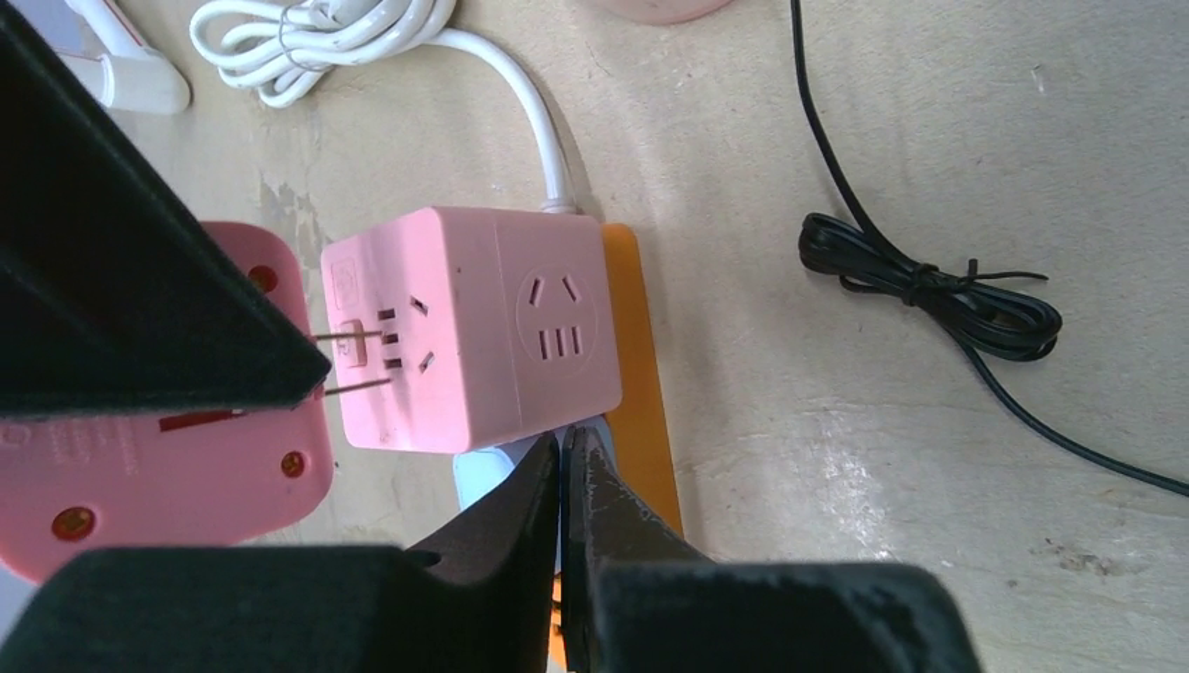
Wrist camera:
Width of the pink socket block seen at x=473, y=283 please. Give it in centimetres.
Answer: 7.6 cm.
